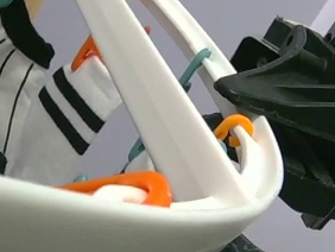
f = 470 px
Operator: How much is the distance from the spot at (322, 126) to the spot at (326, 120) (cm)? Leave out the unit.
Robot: 0.3
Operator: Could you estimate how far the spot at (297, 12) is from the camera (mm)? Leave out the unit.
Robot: 872
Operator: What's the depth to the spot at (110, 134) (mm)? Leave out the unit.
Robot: 717
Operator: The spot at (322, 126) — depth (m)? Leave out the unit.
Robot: 0.204
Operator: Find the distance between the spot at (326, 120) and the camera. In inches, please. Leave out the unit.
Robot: 8.0
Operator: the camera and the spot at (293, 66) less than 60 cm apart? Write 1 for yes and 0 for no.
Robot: 1
